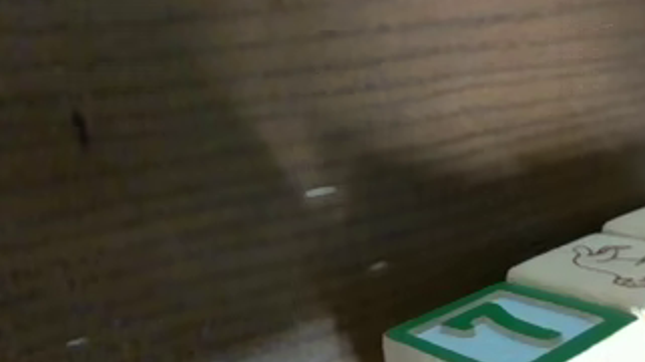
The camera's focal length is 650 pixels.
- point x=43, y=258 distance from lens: 10.2cm
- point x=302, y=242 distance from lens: 11.6cm
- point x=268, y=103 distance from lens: 11.3cm
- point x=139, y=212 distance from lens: 10.6cm
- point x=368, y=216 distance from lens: 12.1cm
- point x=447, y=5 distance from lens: 12.6cm
